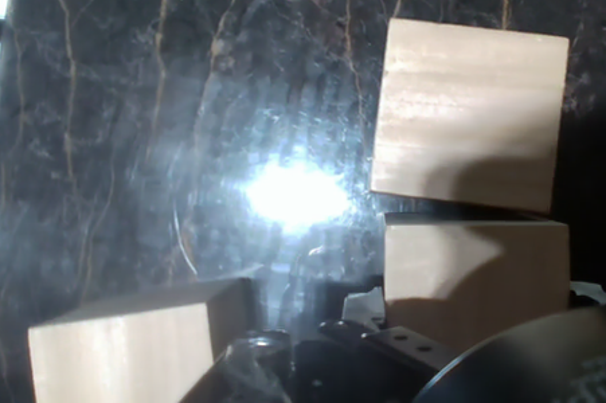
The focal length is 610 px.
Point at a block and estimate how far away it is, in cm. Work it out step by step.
Location: (472, 79)
Edge pixels: (379, 104), (557, 125)
Apparent size = sqrt((557 - 379)^2 + (125 - 104)^2) = 179 px
Physical size ≈ 6.0 cm
Depth = focal length * physical size / apparent size = 610 * 6.0 / 179 = 20.4 cm
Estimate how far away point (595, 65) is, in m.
0.260
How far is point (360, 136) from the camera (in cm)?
25.9
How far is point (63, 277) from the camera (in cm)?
25.6
